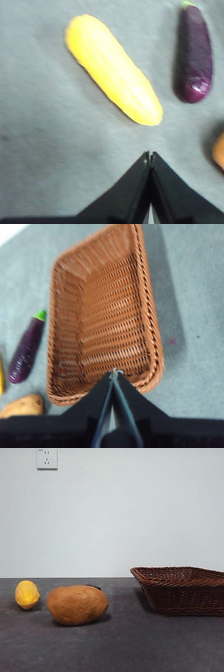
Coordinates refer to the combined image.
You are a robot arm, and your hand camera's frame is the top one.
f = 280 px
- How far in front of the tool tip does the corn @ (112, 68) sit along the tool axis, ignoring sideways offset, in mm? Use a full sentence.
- Along the gripper's pointing direction, the corn @ (112, 68) lies ahead of the fingertips by 154 millimeters.
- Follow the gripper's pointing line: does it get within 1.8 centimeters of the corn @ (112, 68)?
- no
